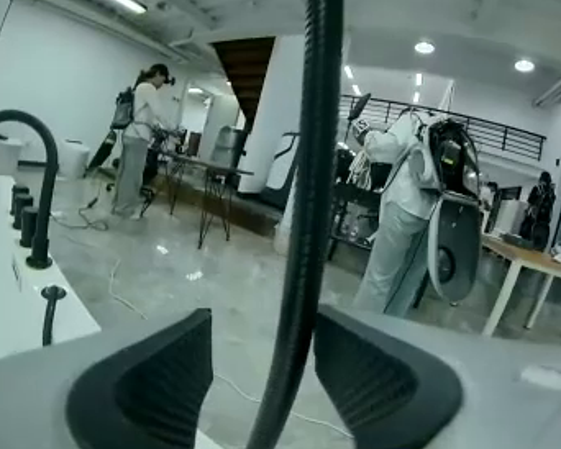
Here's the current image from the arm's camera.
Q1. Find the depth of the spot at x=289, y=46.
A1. approximately 283.7 cm

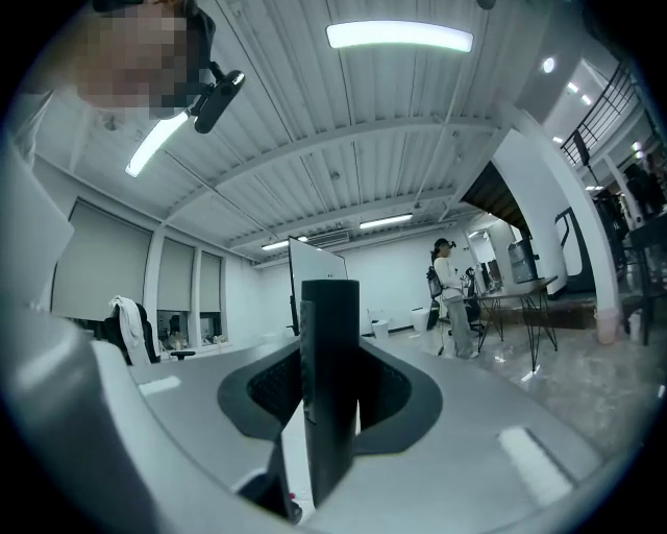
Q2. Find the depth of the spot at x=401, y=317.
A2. approximately 376.4 cm

